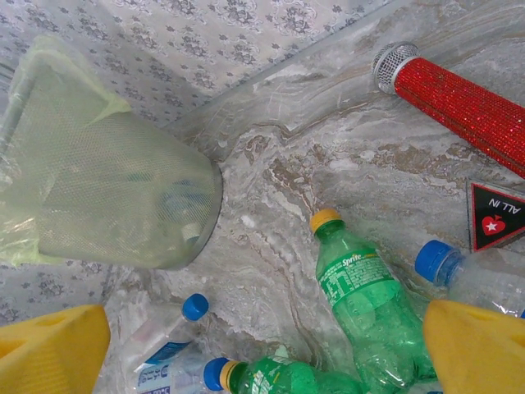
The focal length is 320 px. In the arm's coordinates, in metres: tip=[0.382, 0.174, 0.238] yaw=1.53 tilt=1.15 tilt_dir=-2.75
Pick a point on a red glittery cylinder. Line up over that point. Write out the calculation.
Red glittery cylinder: at (467, 103)
Where the gripper would land: (474, 355)
Gap right in the image ≈ 0.063 m (as if seen from straight overhead; perspective puts the point's pixel left of the landing spot)
Gap up in the image ≈ 0.174 m
Image right, in the arm's axes = (cos(yaw), sin(yaw)) = (cos(1.53), sin(1.53)) = (0.041, 0.999)
Image up, in the arm's axes = (-sin(yaw), cos(yaw)) = (-0.999, 0.041)
Move = gap right · image right + gap up · image up = 0.063 · (0.041, 0.999) + 0.174 · (-0.999, 0.041) = (-0.171, 0.070) m
Target = tip + move = (0.382, 0.174) + (-0.171, 0.070) = (0.211, 0.244) m
Distance to move = √((-0.171)² + 0.070²) = 0.185 m
Already lined up (within 0.02 m)? 0.185 ≥ 0.02, so no
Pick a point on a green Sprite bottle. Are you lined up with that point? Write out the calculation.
Green Sprite bottle: at (361, 295)
Where the gripper would land: (474, 355)
Gap right in the image ≈ -0.049 m
Gap up in the image ≈ 0.041 m
Image right, in the arm's axes = (cos(yaw), sin(yaw)) = (cos(1.53), sin(1.53)) = (0.041, 0.999)
Image up, in the arm's axes = (-sin(yaw), cos(yaw)) = (-0.999, 0.041)
Move = gap right · image right + gap up · image up = -0.049 · (0.041, 0.999) + 0.041 · (-0.999, 0.041) = (-0.043, -0.047) m
Target = tip + move = (0.382, 0.174) + (-0.043, -0.047) = (0.339, 0.127) m
Distance to move = √((-0.043)² + (-0.047)²) = 0.064 m
Lined up (within 0.02 m)? 0.064 ≥ 0.02, so no
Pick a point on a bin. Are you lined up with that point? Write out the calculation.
Bin: at (107, 197)
Where the gripper would land: (474, 355)
Gap right in the image ≈ -0.295 m
Gap up in the image ≈ 0.182 m
Image right, in the arm's axes = (cos(yaw), sin(yaw)) = (cos(1.53), sin(1.53)) = (0.041, 0.999)
Image up, in the arm's axes = (-sin(yaw), cos(yaw)) = (-0.999, 0.041)
Move = gap right · image right + gap up · image up = -0.295 · (0.041, 0.999) + 0.182 · (-0.999, 0.041) = (-0.194, -0.287) m
Target = tip + move = (0.382, 0.174) + (-0.194, -0.287) = (0.188, -0.113) m
Distance to move = √((-0.194)² + (-0.287)²) = 0.346 m
Lined up (within 0.02 m)? 0.346 ≥ 0.02, so no
